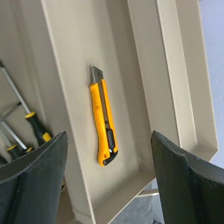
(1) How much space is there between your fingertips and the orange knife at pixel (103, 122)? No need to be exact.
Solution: 15 cm
